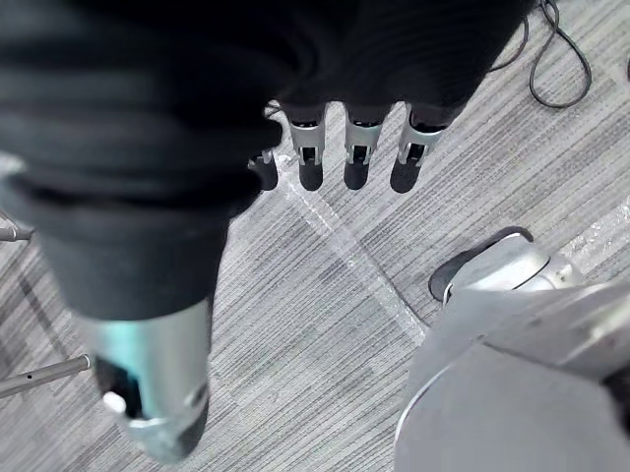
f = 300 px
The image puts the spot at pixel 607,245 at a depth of 48.3 cm.
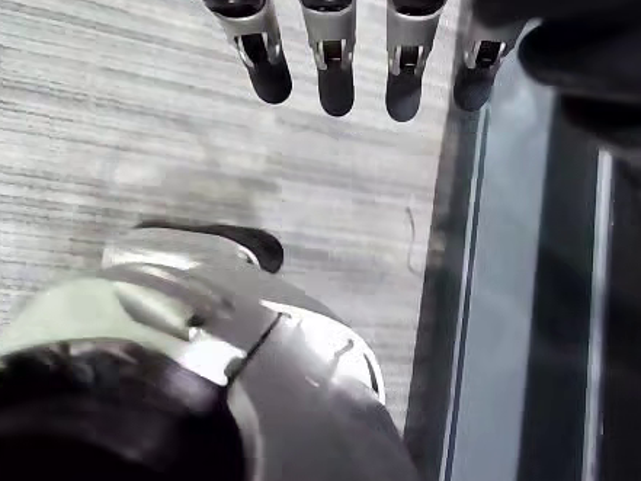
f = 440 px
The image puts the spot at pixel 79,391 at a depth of 16.8 cm.
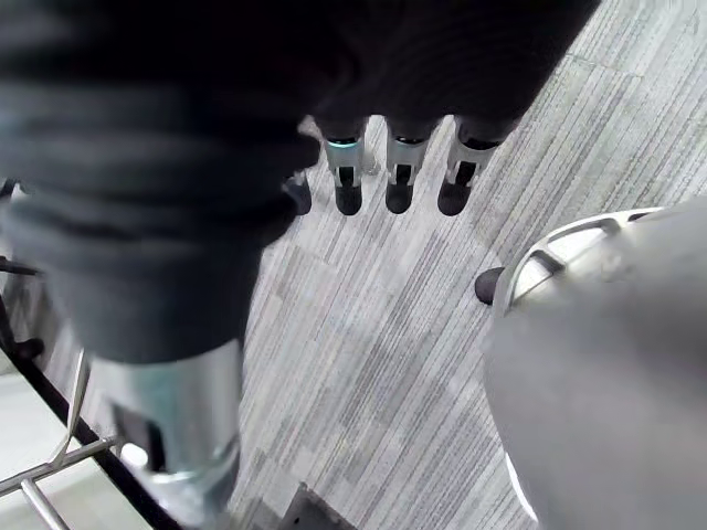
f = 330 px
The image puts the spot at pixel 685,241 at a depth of 15.6 cm.
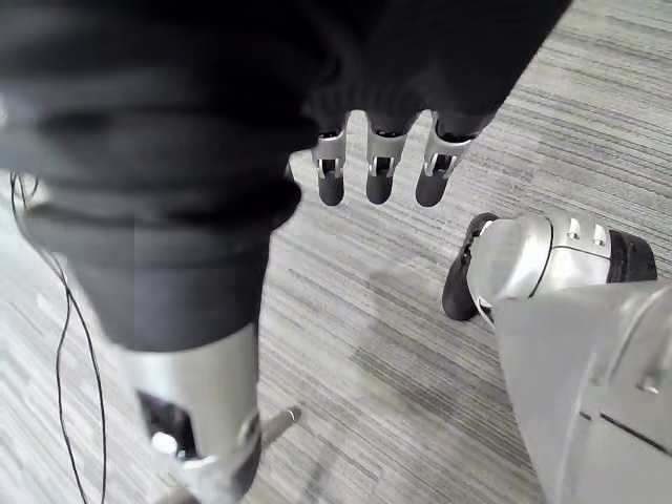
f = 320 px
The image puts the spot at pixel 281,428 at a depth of 61.9 cm.
